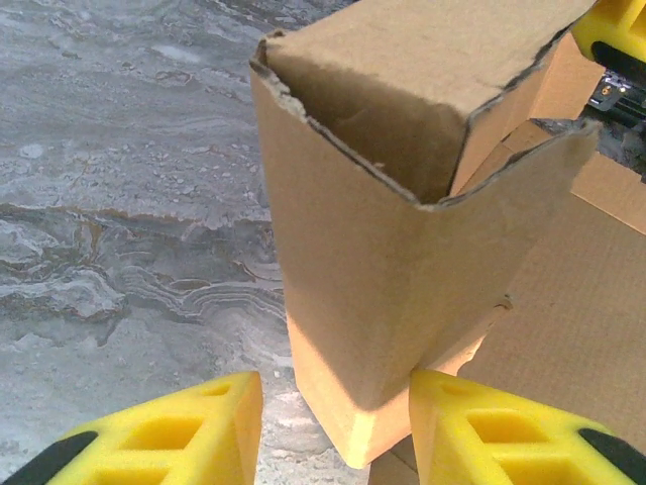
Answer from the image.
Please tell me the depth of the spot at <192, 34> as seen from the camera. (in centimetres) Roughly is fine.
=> 28 cm
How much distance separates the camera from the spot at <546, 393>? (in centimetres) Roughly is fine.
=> 18 cm
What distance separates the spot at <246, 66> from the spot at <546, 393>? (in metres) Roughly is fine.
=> 0.27 m
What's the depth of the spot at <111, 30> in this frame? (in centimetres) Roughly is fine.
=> 27 cm
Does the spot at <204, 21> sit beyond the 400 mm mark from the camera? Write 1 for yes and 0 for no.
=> 0
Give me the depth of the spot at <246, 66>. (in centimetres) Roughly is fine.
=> 27 cm
